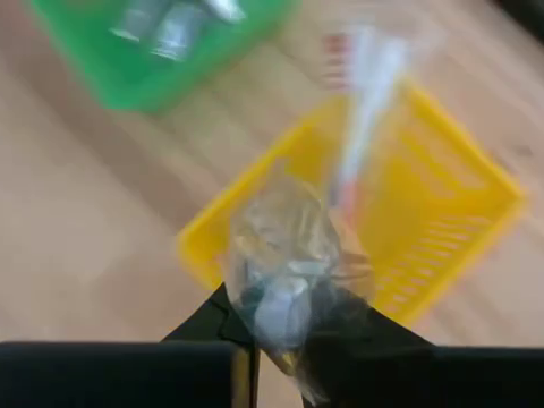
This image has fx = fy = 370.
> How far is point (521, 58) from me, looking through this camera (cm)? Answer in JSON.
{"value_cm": 26.9}
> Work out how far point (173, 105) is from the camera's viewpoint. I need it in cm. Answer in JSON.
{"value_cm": 25.2}
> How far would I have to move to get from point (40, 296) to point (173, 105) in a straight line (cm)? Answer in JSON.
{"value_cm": 15.8}
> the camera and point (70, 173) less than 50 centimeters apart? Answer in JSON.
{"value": true}
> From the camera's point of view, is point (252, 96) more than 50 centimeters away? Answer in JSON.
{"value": false}
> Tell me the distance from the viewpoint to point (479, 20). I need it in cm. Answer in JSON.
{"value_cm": 27.0}
